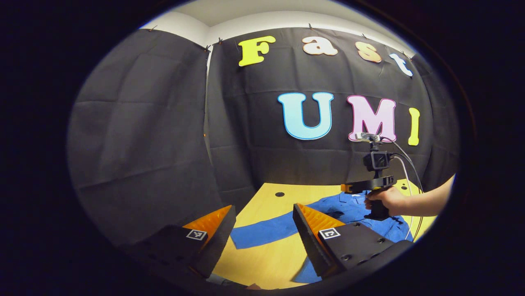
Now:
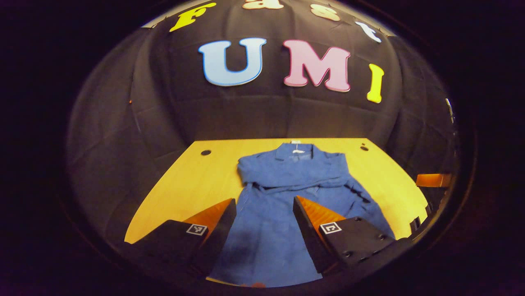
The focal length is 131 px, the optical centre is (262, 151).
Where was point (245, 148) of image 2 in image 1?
[313, 193]
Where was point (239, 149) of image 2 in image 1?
[308, 193]
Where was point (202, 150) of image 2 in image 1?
[275, 191]
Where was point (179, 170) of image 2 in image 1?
[261, 208]
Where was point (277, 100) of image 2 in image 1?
[342, 153]
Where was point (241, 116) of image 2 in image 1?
[312, 165]
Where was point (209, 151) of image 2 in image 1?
[282, 193]
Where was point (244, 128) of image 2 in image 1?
[313, 175]
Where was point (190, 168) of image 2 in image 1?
[272, 207]
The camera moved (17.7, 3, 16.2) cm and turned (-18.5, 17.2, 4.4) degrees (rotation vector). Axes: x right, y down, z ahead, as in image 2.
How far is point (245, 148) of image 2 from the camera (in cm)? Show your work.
Same point in image 1: (313, 193)
Lens distortion: too large to triangulate
Depth ≈ 62.6 cm
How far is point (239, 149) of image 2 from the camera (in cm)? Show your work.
Same point in image 1: (308, 193)
Lens distortion: too large to triangulate
Depth ≈ 61.9 cm
